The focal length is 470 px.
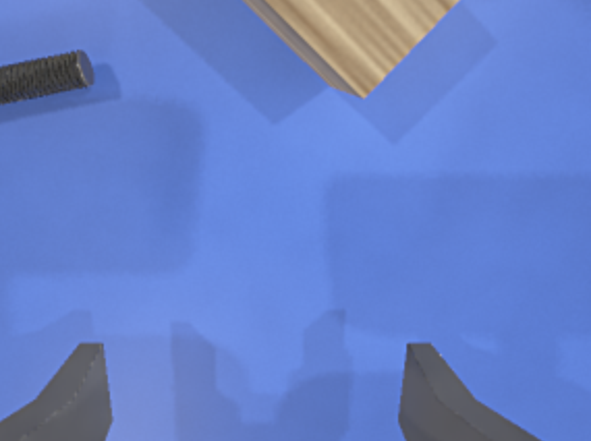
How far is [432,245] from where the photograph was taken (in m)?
0.126

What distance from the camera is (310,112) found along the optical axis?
111 millimetres

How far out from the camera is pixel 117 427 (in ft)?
0.447

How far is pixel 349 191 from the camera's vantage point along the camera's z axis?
0.389ft

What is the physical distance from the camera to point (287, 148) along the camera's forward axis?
0.372 feet

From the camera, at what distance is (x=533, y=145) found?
11.9 cm

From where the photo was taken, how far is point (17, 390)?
129 mm

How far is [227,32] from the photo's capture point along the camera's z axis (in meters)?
0.103

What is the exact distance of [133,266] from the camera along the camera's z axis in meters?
0.120

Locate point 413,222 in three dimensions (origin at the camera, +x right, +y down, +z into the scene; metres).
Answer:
(0.030, 0.000, 0.123)
